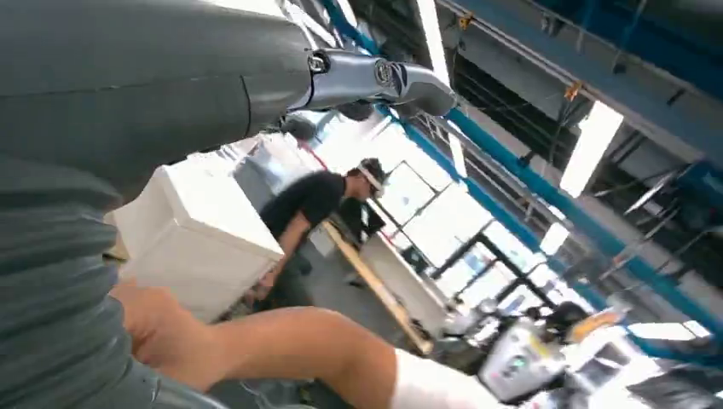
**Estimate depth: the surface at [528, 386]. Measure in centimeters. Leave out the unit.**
153.0

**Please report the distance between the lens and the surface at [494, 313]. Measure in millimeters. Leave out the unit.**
1721

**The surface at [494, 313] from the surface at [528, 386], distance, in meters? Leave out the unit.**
0.327

